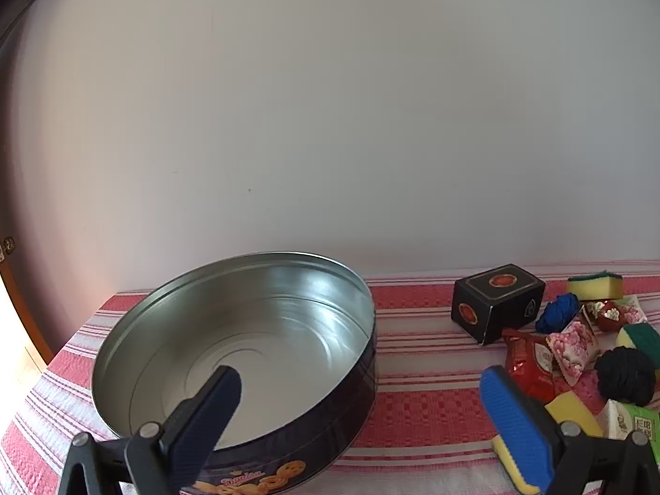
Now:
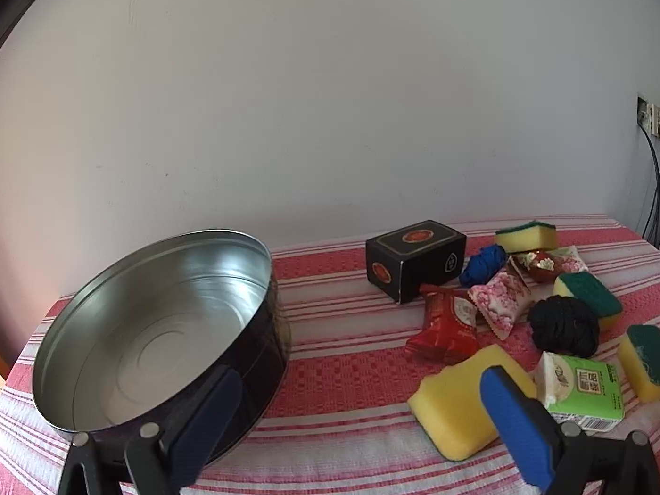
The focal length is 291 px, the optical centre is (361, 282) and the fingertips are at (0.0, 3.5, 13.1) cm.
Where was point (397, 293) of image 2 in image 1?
[481, 335]
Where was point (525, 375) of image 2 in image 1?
[593, 419]
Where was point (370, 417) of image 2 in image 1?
[454, 452]
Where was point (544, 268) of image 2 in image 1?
[611, 318]
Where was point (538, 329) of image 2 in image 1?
[604, 378]
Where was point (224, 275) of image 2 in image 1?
[307, 298]
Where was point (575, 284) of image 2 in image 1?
[637, 336]
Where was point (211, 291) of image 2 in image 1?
[292, 313]
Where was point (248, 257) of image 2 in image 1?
[336, 284]
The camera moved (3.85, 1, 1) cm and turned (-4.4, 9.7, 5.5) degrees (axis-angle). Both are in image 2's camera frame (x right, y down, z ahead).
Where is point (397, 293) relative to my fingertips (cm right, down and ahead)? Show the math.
Match in image 1: (481, 335)
Lens distortion: too large to triangulate
Depth: about 25.8 cm
Right of the camera = (x - centre x) * depth / focal length = (397 - 361) * 25.8 / 291 = 3.2 cm
Down from the camera = (y - centre y) * depth / focal length = (293 - 282) * 25.8 / 291 = 1.0 cm
From the fingertips = (right, down, depth) - fingertips = (3.2, 1.0, 25.8) - (0.0, 3.5, 13.1) = (3.2, -2.5, 12.7) cm
Between the fingers? no
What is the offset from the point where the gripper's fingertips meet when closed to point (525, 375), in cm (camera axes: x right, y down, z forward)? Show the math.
Match in image 1: (593, 419)
Lens distortion: too large to triangulate
Depth: about 15.3 cm
Right of the camera: about 10.1 cm
Down from the camera: about 5.7 cm
From the fingertips = (right, down, depth) - fingertips = (10.1, 5.7, 15.3) - (0.0, 3.5, 13.1) = (10.1, 2.2, 2.2) cm
Between the fingers? no
